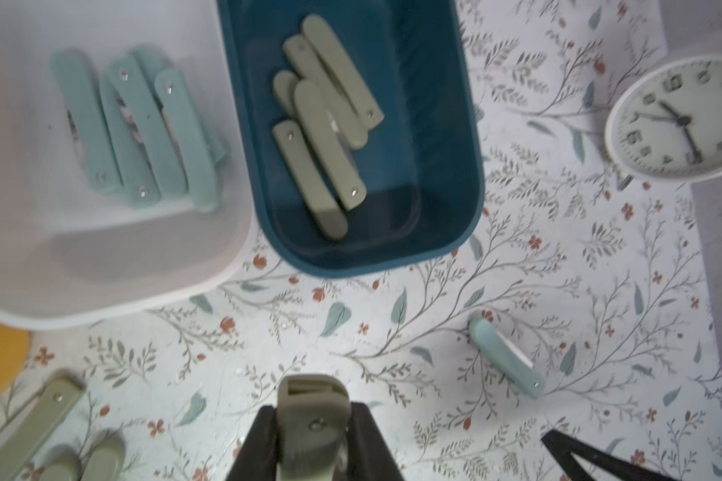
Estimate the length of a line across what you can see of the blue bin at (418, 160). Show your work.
Real span ≈ 15.9 cm
Opposite edges: (244, 145), (472, 104)
Apparent span = √((472 − 244)² + (145 − 104)²) = 232 px
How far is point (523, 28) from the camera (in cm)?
28.9
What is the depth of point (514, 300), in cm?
27.6
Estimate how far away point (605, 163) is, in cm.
30.0
